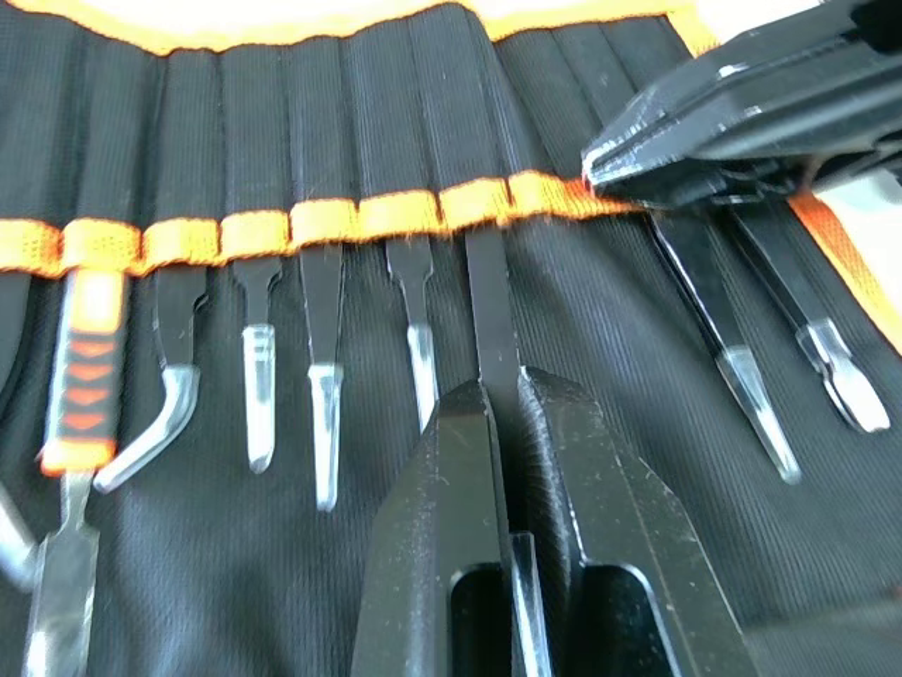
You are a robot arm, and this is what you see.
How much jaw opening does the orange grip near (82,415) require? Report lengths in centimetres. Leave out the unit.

1.2

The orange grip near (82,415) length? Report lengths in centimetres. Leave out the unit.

4.0

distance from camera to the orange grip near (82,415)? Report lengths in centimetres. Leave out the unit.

10.1

